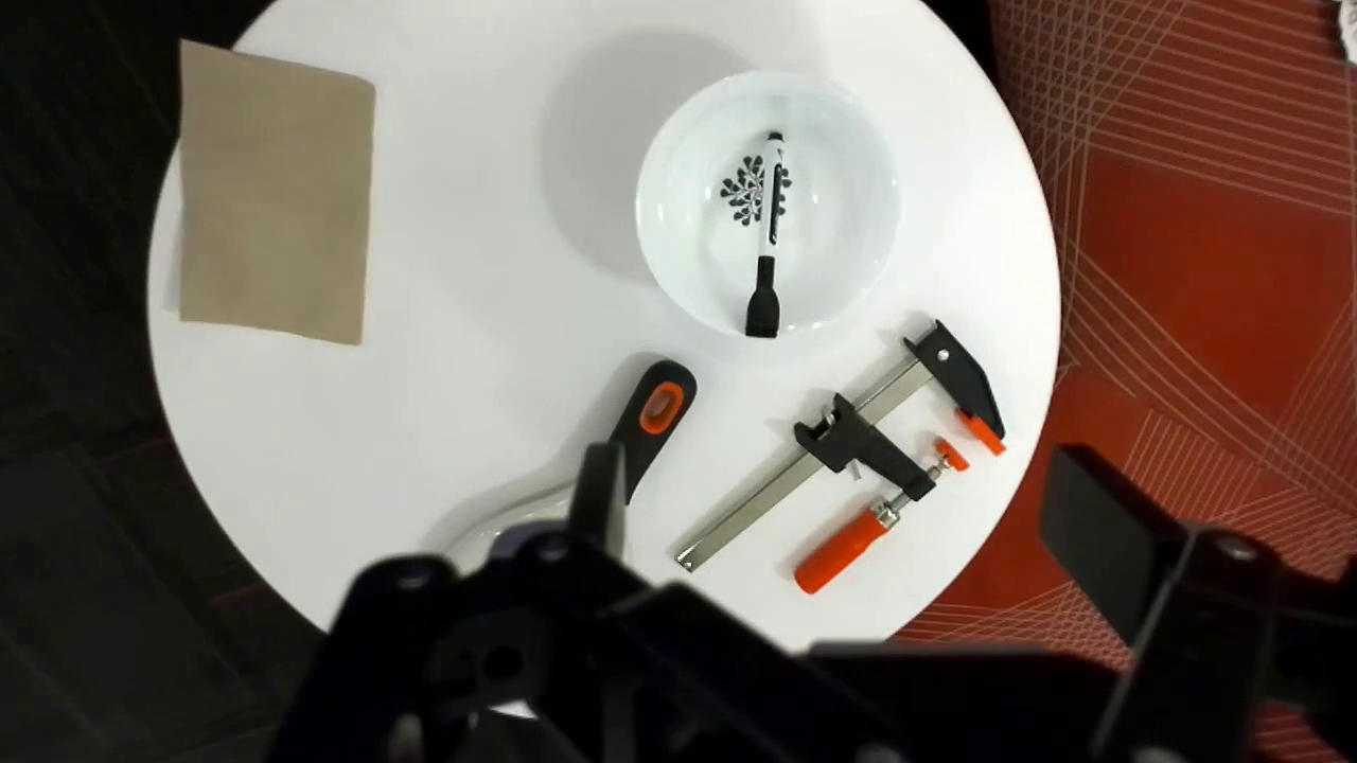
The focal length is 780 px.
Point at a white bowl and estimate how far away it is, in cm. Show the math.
Pixel: (849, 232)
Edge pixels: (637, 190), (899, 219)
Size in the image = sqrt((899 - 637)^2 + (219 - 190)^2) = 264 px
True size: about 14.9 cm
Distance from the camera = focal length * true size / size in the image = 780 * 14.9 / 264 = 44.0 cm
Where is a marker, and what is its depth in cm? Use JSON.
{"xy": [770, 212], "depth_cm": 47.7}
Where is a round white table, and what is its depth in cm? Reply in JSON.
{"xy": [478, 318], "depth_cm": 50.0}
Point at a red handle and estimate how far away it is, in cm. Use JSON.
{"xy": [844, 552], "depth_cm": 58.0}
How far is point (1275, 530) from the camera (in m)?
0.918
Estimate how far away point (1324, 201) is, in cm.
74.7
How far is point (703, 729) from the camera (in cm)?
8.1
